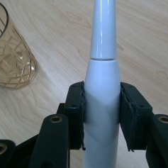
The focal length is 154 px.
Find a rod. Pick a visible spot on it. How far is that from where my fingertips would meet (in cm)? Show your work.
Where the fingertips would meet: pixel (99, 96), depth ≈ 11.2 cm
Rod: pixel (104, 35), depth ≈ 8.4 cm
Ahead = object depth − fingertip depth = 8.4 − 11.2 = -2.8 cm
Right of the fingertips ≈ 0.0 cm
Down from the fingertips ≈ -3.6 cm
Distance = √(ahead² + right² + down²) = √((-2.8)² + 0.0² + (-3.6)²) = 4.6 cm
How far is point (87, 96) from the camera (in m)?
0.093
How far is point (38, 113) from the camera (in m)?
0.221
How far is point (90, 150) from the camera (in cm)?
10.3
